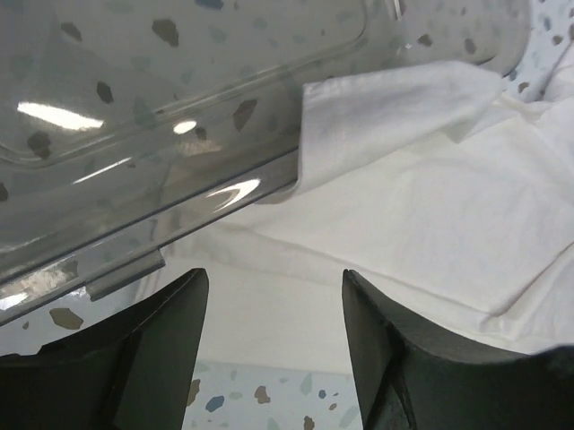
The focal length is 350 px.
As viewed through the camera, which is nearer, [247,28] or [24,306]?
[24,306]

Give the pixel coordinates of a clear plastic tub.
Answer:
[135, 107]

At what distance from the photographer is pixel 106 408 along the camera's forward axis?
6.6 cm

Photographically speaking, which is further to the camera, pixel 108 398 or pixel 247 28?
pixel 247 28

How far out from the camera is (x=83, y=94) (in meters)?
0.217

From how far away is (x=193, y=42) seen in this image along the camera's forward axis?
240 millimetres

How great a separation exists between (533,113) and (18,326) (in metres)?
0.526

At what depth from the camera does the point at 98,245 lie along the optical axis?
0.511ft

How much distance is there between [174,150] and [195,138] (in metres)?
0.017

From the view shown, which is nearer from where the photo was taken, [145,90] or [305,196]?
[145,90]

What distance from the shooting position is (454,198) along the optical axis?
36.6 cm

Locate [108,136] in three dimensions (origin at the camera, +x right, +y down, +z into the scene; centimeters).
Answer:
(-12.0, -5.3, 22.6)

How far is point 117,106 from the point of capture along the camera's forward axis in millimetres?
226

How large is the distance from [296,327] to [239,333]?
0.167ft

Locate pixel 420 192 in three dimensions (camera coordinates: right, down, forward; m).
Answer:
(0.126, -0.026, 0.345)

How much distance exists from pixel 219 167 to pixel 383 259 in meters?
0.179

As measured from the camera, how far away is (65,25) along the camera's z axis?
0.209 m

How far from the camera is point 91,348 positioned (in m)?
0.070
